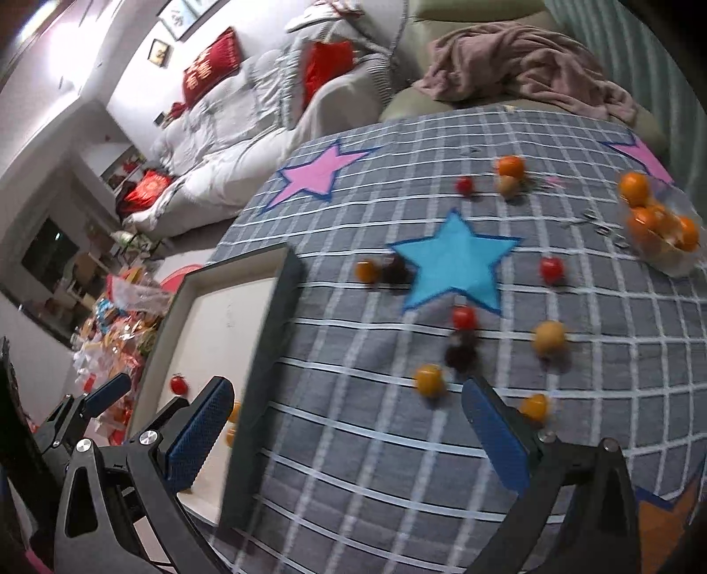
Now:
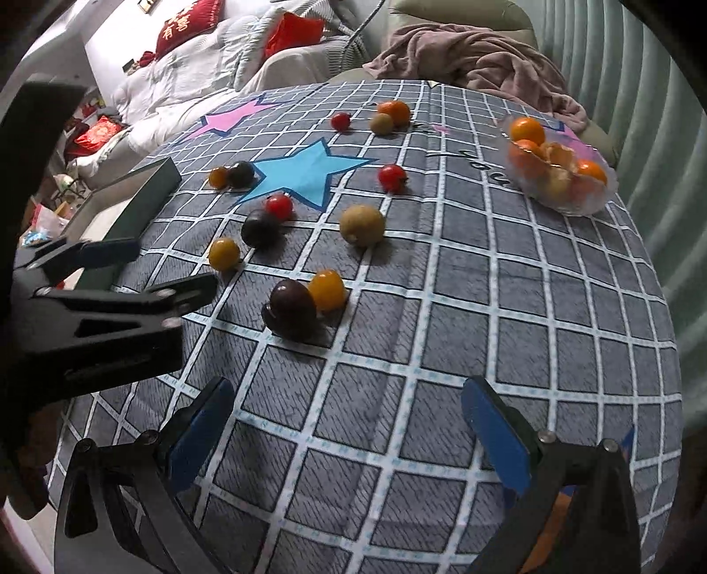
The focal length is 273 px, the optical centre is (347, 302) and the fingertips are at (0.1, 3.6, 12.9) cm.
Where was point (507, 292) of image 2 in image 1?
[642, 374]
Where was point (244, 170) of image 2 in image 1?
[396, 262]
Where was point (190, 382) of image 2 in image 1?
[429, 502]
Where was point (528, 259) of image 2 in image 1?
[654, 337]
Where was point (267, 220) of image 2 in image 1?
[470, 343]
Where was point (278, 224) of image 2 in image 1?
[472, 341]
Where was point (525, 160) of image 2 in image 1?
[643, 232]
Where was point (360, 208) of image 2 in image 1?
[553, 327]
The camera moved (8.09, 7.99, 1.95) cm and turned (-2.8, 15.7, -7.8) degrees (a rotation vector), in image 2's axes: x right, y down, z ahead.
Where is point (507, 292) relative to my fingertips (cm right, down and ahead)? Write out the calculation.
Match in image 1: (642, 374)
Lens distortion: too large to triangulate
Depth ≈ 13.9 cm
Right of the camera ≈ 9.4 cm
Down from the camera ≈ -0.6 cm
Offset = (right, down, depth) − fingertips = (9.4, -0.6, 13.9) − (0.1, 3.6, 12.9) = (9.3, -4.2, 1.0) cm
Would closing now pinch that exact spot? no
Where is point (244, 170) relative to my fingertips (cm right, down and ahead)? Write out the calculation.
Match in image 1: (396, 262)
Lens distortion: too large to triangulate
Depth ≈ 21.4 cm
Right of the camera ≈ -9.3 cm
Down from the camera ≈ -11.9 cm
Offset = (right, down, depth) − fingertips = (-9.3, -11.9, 21.4) − (0.1, 3.6, 12.9) = (-9.4, -15.5, 8.5) cm
Would closing now pinch that exact spot? no
